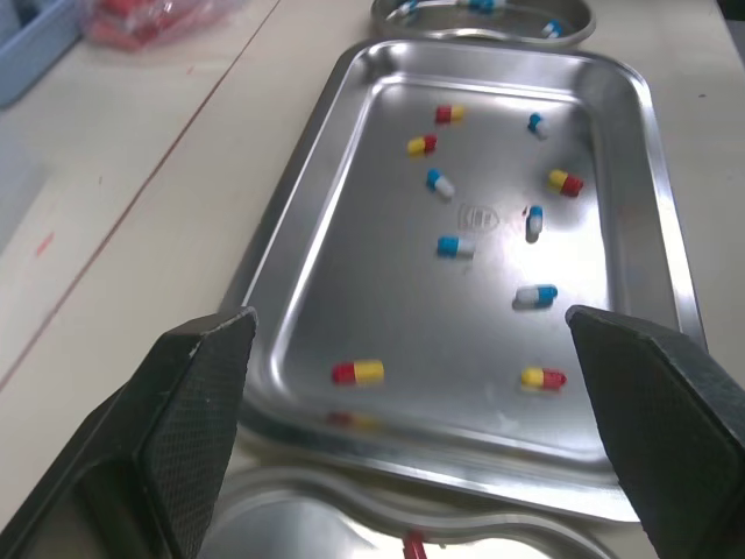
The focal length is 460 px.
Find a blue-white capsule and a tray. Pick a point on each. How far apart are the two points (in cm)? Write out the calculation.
Blue-white capsule: at (533, 296), depth ≈ 22.8 cm
Tray: at (345, 276), depth ≈ 24.1 cm
Gap across the image ≈ 9.5 cm
Depth gap = 24.1 - 22.8 = 1.3 cm
Total distance = √(gap across the image² + depth gap²) = √(9.5² + 1.3²) = 9.6 cm
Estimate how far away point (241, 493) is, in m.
0.171
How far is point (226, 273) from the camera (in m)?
0.240
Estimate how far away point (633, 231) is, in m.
0.240
